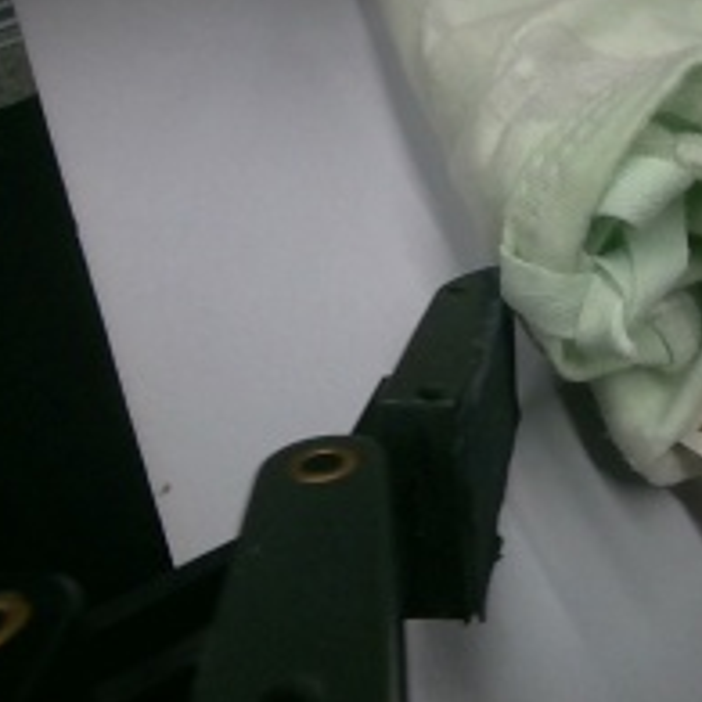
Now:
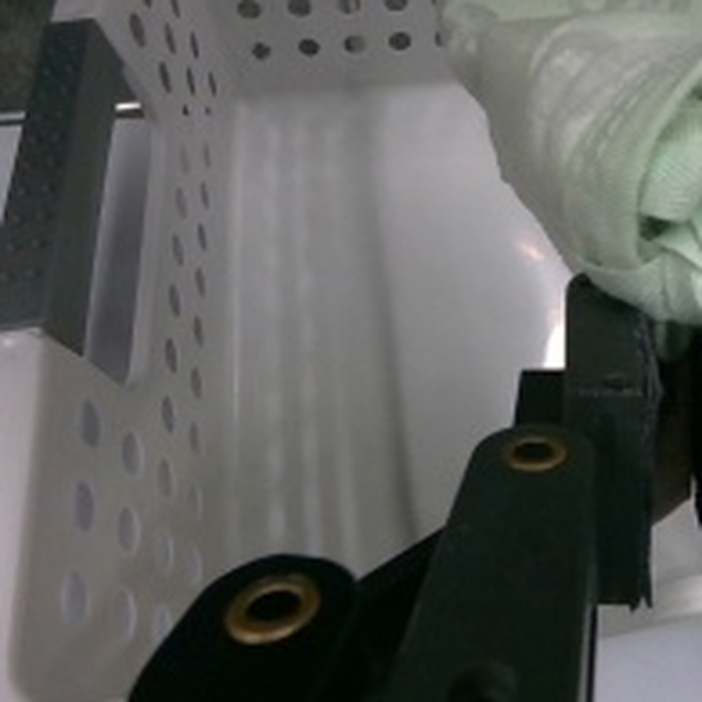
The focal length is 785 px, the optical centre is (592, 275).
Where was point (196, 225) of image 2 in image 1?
out of view
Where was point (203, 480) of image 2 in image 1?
out of view
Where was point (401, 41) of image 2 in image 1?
out of view
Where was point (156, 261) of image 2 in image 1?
out of view
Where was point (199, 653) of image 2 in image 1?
on the gripper
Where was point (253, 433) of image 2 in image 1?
out of view
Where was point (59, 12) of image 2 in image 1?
out of view
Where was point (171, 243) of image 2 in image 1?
out of view
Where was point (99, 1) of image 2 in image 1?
out of view
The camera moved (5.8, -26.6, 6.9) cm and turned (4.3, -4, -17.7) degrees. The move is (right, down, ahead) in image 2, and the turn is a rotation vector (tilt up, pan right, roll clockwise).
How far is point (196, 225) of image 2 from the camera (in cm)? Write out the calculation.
Match in image 1: out of view, so can't triangulate
Depth by eye ~ 20.8 cm
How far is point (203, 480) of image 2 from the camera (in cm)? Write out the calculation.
Match in image 1: out of view, so can't triangulate
Depth by eye ~ 18.4 cm
